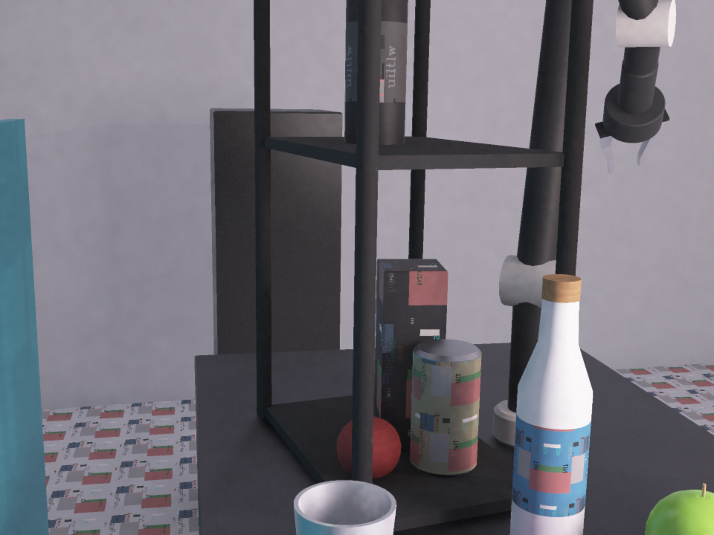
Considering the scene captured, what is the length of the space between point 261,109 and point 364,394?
381 mm

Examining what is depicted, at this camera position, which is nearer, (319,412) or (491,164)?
(491,164)

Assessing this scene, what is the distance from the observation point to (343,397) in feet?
3.449

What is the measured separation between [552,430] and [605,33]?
294.4 centimetres

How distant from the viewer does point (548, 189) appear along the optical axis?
2.973 feet

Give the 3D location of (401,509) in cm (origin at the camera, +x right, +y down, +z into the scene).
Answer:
(4.0, 21.5, 76.7)

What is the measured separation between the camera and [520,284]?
0.907m

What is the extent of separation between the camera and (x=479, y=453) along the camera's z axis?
890 millimetres

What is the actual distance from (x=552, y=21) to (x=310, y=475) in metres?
0.532

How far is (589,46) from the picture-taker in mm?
723

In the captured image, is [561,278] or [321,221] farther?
[321,221]

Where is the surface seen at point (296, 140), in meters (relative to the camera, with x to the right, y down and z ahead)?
(-0.063, -0.133, 0.899)

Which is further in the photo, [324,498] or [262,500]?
[262,500]

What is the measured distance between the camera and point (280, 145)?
2.933 ft

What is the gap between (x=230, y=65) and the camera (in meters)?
3.000

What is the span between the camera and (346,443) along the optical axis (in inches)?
31.84

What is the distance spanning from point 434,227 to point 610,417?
2297mm

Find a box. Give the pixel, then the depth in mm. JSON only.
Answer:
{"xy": [403, 330], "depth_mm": 867}

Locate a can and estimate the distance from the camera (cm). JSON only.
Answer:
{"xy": [445, 407], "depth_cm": 81.5}
